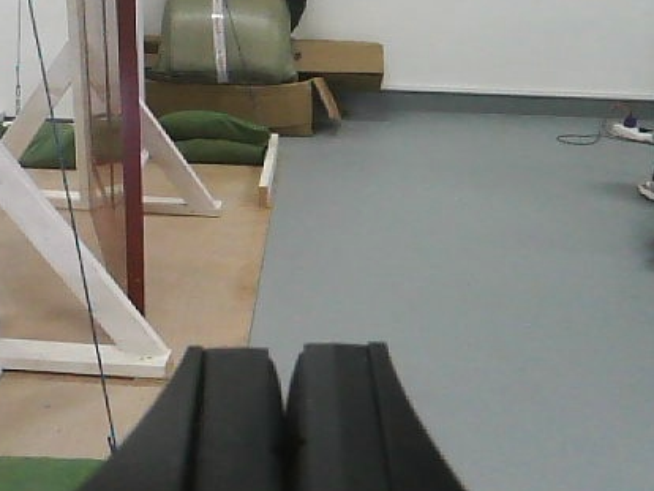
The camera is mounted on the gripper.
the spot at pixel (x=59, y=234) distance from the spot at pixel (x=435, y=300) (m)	1.05
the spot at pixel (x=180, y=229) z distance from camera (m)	2.50
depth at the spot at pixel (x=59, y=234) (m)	1.63
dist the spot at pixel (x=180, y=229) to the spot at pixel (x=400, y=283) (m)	0.74
